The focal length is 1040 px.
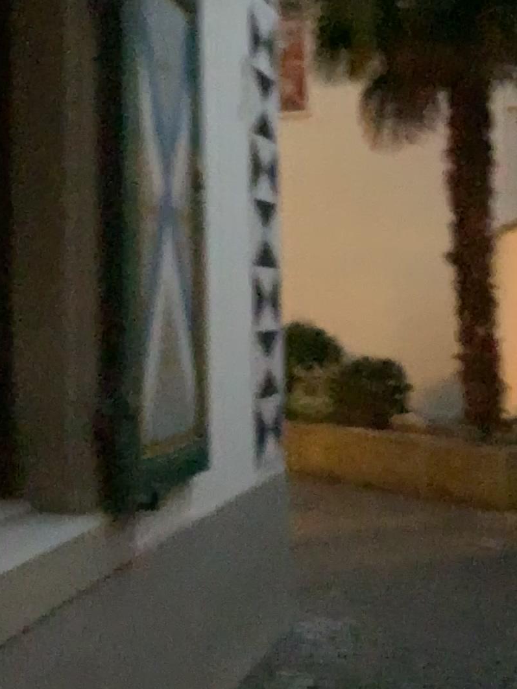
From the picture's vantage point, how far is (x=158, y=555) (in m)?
2.99

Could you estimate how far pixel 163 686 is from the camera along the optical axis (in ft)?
10.0

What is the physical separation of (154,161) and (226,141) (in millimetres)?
833

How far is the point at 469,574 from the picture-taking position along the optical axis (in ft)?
16.4

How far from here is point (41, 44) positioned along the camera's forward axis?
252 centimetres

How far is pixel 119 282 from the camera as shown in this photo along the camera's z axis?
269 centimetres

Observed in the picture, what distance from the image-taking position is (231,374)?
3733 mm

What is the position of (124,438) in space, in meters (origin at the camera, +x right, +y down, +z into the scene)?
(-0.35, 0.24, 2.72)

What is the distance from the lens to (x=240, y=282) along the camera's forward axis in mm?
3873

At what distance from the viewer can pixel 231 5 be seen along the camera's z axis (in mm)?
3737

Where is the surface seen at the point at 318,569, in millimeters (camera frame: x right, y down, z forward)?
(284, 1057, 5070)

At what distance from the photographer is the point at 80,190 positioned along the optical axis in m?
2.58

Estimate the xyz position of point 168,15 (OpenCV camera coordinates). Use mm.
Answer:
(-263, -960, 2968)
